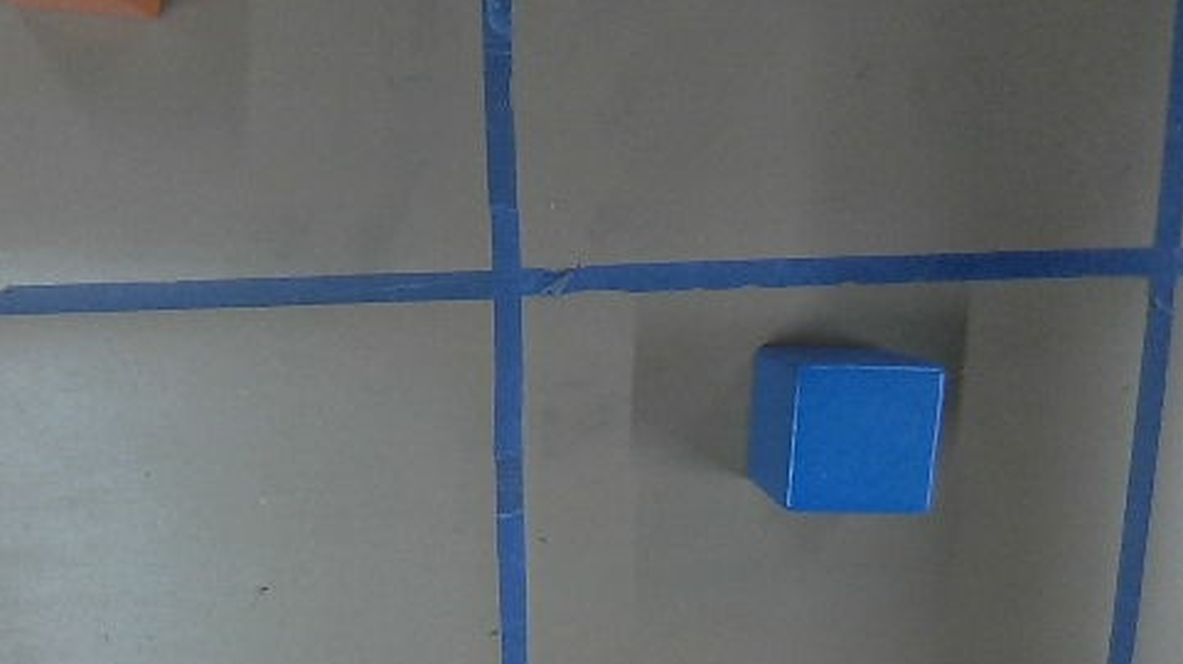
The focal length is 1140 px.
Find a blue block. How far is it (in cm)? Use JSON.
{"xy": [847, 419], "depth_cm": 36.8}
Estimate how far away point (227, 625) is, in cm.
43.0
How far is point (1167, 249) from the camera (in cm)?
40.9
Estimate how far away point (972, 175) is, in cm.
40.0
